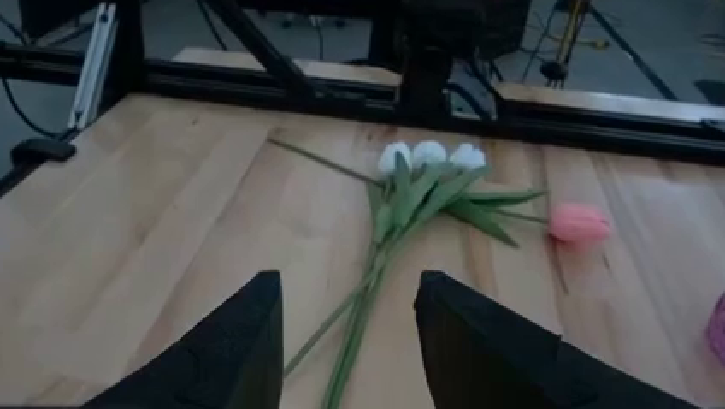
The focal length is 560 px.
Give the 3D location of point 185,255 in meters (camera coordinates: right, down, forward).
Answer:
(-0.137, 0.040, 0.420)

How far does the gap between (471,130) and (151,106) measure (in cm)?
36.9

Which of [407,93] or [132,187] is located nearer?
[132,187]

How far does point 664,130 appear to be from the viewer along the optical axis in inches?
26.04

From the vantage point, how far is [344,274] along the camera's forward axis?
1.381ft

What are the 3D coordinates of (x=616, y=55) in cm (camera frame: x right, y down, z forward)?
(154.3, -91.3, 356.6)

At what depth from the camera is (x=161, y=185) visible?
1.626ft

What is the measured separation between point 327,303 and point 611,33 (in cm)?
374.3

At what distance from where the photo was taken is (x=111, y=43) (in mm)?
603

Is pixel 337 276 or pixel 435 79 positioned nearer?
pixel 337 276

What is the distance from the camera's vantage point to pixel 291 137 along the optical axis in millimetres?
595

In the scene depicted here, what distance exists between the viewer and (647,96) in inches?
120.67

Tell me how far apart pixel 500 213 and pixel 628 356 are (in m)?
0.165

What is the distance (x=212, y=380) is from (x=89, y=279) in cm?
37.2

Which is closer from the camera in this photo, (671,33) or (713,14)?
(671,33)

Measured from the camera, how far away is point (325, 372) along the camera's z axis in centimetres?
34.4

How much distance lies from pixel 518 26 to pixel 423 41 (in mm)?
3008

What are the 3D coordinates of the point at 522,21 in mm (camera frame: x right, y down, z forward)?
(929, -1077, 3368)

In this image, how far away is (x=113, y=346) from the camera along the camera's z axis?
340 millimetres

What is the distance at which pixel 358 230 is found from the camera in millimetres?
471

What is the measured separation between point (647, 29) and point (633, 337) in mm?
4327

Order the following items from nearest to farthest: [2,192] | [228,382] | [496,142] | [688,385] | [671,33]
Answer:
[228,382], [688,385], [2,192], [496,142], [671,33]

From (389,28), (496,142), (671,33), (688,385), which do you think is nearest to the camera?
(688,385)
